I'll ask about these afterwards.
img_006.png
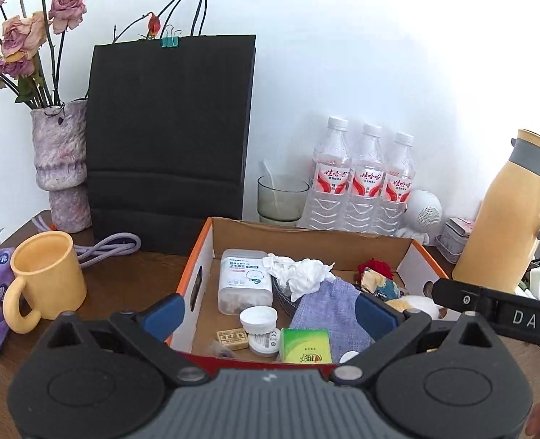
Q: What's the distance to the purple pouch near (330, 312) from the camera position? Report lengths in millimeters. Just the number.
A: 299
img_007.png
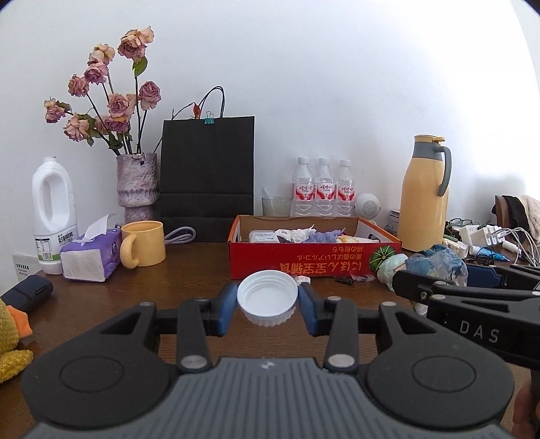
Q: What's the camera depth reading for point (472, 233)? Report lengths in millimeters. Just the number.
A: 584
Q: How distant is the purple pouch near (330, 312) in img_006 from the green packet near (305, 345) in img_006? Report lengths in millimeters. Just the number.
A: 67
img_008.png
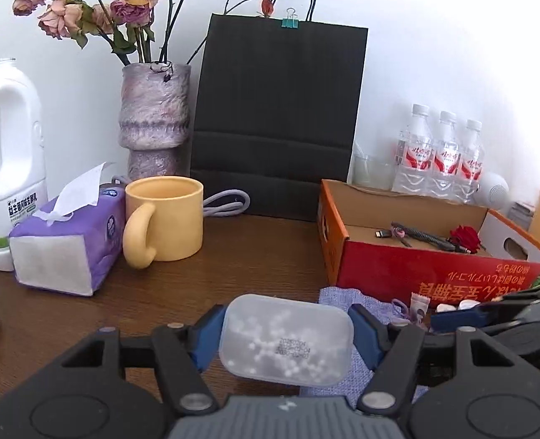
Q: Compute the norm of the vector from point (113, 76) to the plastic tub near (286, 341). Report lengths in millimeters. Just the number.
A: 657
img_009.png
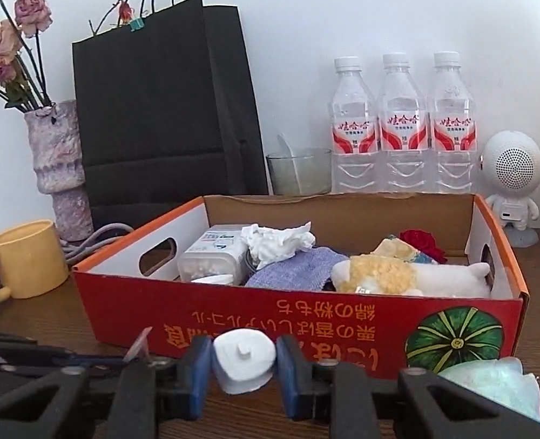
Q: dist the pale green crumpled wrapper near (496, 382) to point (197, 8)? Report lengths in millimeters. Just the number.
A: 472
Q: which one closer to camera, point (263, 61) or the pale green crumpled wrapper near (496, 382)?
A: pale green crumpled wrapper near (496, 382)
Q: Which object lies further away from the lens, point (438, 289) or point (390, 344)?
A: point (438, 289)
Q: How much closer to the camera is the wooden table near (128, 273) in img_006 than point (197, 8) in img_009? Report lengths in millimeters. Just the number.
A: 83
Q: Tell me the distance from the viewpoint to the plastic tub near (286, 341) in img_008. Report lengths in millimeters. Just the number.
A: 129
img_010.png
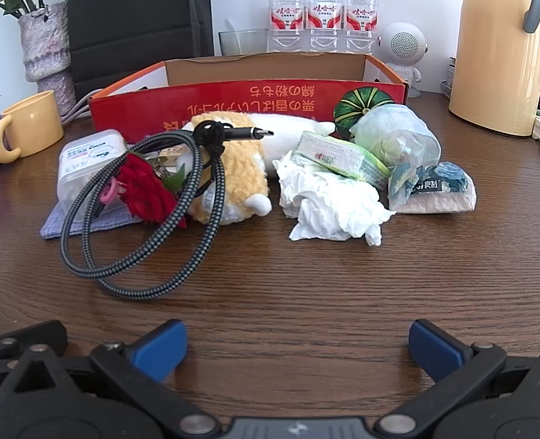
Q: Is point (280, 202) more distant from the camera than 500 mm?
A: no
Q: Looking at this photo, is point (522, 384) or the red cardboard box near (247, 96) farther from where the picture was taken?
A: red cardboard box near (247, 96)
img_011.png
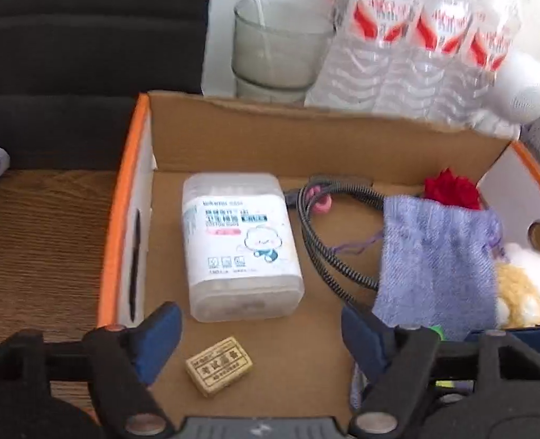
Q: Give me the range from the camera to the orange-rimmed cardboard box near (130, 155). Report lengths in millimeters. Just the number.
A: 208
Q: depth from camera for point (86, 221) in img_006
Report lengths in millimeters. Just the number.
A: 425
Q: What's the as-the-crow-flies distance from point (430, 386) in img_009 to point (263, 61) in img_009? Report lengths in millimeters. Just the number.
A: 539
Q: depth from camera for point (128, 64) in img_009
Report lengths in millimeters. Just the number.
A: 504
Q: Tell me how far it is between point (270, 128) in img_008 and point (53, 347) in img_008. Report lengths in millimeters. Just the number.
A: 414
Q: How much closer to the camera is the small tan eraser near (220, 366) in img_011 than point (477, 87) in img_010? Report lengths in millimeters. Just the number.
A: 188
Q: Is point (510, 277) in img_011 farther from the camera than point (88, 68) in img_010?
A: no
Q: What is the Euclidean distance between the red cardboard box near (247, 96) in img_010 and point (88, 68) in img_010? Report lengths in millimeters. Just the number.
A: 421
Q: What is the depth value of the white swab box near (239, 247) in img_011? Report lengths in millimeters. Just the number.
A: 218
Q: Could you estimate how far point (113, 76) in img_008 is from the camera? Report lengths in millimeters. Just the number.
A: 557
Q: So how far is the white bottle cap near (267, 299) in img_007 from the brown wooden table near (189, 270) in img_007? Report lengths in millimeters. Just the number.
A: 372
